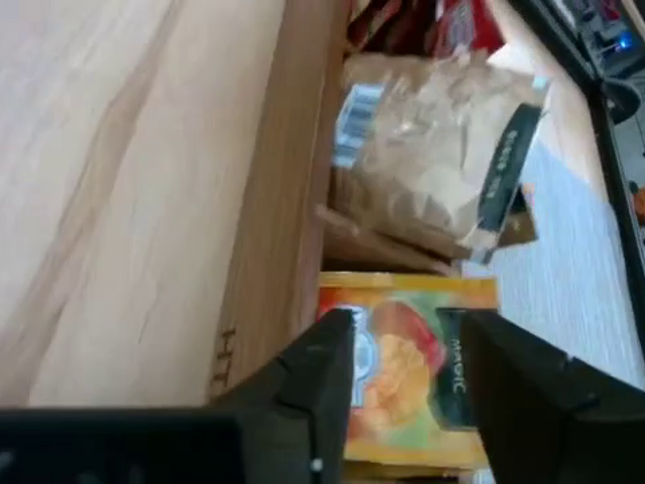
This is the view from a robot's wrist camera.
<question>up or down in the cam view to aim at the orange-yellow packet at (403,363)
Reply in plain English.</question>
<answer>The answer is down.</answer>
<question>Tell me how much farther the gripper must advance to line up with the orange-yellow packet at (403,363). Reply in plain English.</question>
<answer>Approximately 13 mm.</answer>
